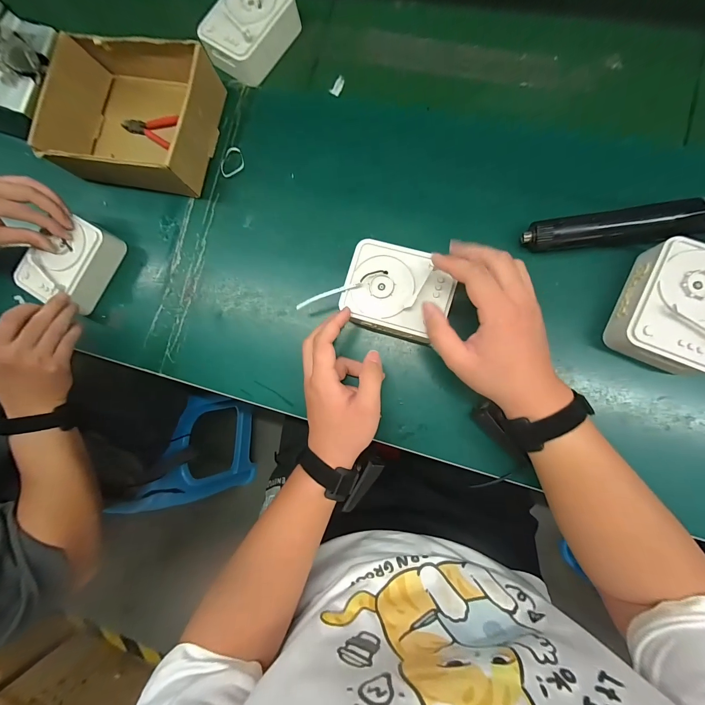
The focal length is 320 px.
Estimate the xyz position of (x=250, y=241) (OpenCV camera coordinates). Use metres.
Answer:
(-0.144, -0.156, 0.449)

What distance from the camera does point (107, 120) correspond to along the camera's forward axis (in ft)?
1.57

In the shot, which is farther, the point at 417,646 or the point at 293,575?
the point at 293,575

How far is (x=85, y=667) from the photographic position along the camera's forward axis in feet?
3.36

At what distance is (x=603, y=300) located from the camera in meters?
0.38

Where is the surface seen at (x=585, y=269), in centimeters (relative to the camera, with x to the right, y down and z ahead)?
(28.8, -10.3, 39.4)

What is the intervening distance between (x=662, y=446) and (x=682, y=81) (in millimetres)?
452

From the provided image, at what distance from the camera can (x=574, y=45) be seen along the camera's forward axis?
0.42 metres

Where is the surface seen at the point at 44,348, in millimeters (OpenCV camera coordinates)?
(-379, -5, 393)

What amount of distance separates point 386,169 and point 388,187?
25 millimetres

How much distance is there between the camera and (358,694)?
24.0cm

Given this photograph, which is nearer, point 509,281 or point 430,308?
point 509,281

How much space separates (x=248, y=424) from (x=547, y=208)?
987mm

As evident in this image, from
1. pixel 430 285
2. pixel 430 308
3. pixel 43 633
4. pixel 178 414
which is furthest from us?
pixel 43 633

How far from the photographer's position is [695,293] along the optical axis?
328mm

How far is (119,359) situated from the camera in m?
0.47

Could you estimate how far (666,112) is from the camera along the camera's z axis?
395 mm

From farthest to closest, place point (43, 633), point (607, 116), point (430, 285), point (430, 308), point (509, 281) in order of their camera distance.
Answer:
point (43, 633) → point (607, 116) → point (430, 285) → point (430, 308) → point (509, 281)

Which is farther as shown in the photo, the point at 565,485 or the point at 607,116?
the point at 607,116

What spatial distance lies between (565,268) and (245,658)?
56.2 centimetres

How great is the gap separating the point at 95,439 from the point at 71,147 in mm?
431

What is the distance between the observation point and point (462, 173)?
45.5 centimetres

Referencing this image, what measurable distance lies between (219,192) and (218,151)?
0.197 feet
